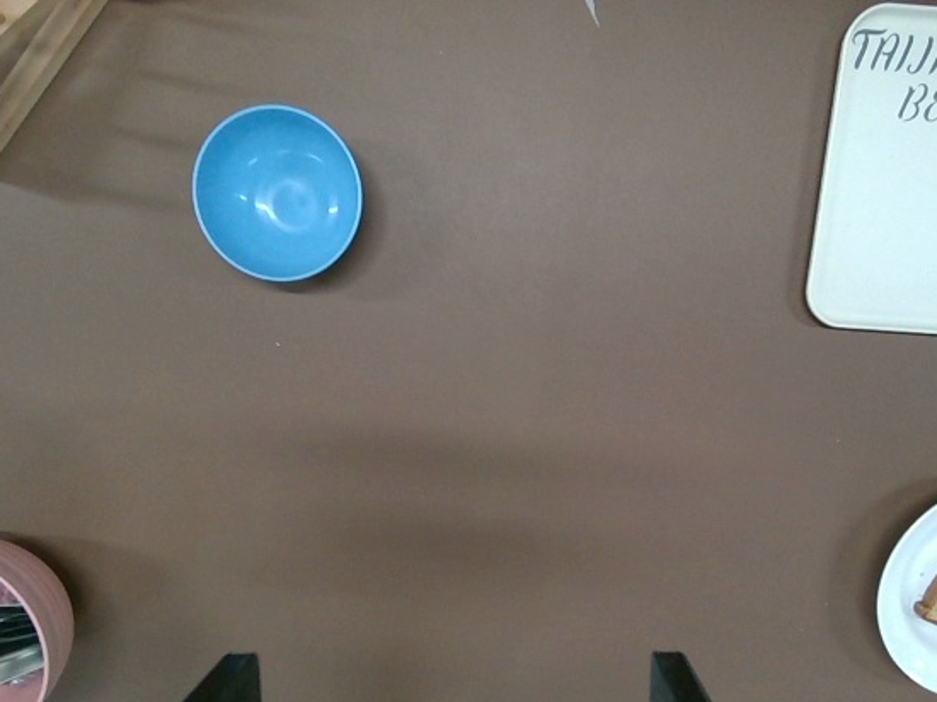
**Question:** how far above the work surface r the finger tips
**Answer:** 447 mm

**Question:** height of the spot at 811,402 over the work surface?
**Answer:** 0 mm

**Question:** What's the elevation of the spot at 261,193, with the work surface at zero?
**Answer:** 18 mm

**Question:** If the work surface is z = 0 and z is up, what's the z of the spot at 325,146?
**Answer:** 33 mm

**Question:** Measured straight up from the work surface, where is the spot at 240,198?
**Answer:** 26 mm

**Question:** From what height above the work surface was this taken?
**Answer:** 597 mm

